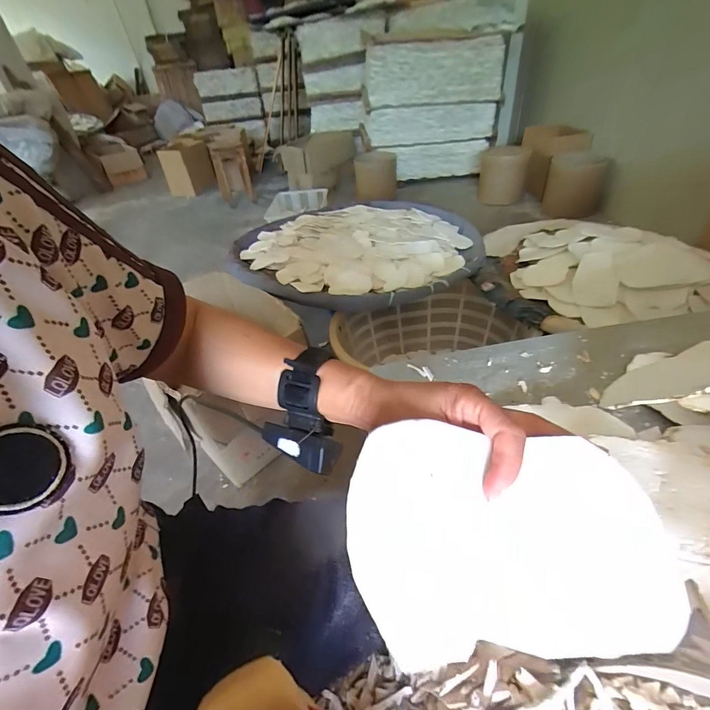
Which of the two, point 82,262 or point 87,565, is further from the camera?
point 82,262

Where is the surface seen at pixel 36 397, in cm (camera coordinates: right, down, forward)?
(-14.1, 1.9, 16.3)

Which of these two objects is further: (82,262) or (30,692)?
(82,262)

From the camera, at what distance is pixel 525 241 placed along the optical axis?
50.76 inches

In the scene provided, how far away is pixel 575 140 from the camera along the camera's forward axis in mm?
2122

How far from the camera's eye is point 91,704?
0.646 ft

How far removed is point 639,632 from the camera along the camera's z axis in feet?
0.64

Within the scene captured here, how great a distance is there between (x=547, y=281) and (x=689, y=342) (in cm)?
60.7

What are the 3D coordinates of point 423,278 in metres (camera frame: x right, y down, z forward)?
(0.216, -0.240, 1.145)

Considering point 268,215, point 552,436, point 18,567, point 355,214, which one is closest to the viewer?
point 18,567

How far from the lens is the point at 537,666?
0.25 meters

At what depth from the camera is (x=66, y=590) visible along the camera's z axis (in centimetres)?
16.3

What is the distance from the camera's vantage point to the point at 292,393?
0.30m

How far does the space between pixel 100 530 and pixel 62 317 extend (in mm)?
106

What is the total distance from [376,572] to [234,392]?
7.61 inches

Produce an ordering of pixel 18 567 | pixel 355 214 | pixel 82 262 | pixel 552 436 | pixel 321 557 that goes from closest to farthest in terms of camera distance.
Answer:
1. pixel 18 567
2. pixel 82 262
3. pixel 552 436
4. pixel 321 557
5. pixel 355 214

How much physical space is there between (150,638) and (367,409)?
0.636 feet

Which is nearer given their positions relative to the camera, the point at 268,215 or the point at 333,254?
the point at 333,254

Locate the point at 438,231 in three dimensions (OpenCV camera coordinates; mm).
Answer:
(321, -473, 1392)

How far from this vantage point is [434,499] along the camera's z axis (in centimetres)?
23.5

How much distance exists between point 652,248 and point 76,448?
1.21 meters

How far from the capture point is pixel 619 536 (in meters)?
0.22

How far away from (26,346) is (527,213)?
2.58 meters
